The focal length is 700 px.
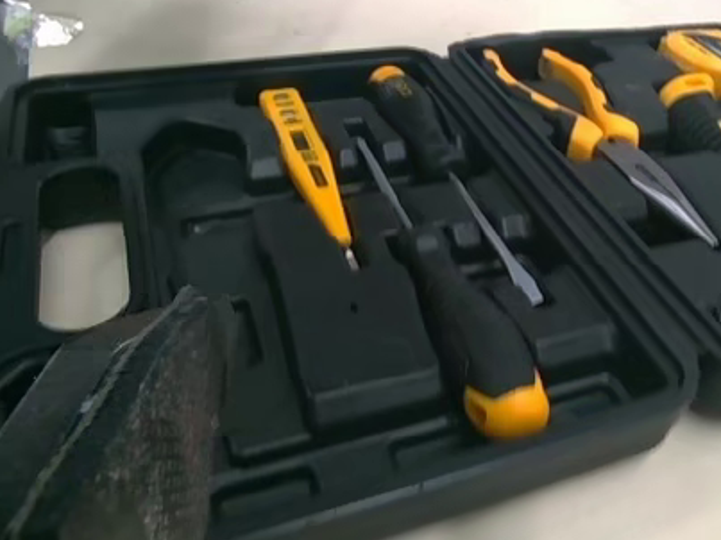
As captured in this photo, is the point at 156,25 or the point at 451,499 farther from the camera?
the point at 156,25

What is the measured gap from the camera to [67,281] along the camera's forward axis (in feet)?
0.795

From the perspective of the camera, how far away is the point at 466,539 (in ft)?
0.598

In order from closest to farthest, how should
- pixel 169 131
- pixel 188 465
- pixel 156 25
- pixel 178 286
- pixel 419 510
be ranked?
pixel 188 465 < pixel 419 510 < pixel 178 286 < pixel 169 131 < pixel 156 25

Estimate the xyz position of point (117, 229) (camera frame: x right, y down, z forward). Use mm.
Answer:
(-88, -15, 267)

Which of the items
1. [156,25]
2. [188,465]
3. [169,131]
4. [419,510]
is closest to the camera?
[188,465]

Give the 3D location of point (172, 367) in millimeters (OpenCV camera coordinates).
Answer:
(-20, 10, 79)

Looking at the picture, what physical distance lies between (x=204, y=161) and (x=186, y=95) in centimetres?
3.9

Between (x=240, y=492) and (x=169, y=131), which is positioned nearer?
(x=240, y=492)

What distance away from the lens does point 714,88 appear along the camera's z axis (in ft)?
1.105

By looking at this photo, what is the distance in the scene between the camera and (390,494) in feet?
0.558

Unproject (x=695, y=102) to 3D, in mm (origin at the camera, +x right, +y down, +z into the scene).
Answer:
(157, -78, 313)

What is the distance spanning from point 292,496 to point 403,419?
3.6 centimetres

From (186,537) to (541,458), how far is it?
0.120 metres

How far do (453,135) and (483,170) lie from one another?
0.025 metres

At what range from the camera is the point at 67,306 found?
9.16 inches

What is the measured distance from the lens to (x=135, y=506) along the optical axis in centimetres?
6.8

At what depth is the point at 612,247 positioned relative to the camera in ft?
0.762

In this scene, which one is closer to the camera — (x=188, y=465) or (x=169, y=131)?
(x=188, y=465)

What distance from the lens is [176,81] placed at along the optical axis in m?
0.308

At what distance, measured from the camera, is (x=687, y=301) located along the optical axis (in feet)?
0.686

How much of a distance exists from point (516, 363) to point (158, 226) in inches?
5.19

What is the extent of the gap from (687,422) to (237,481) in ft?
0.444
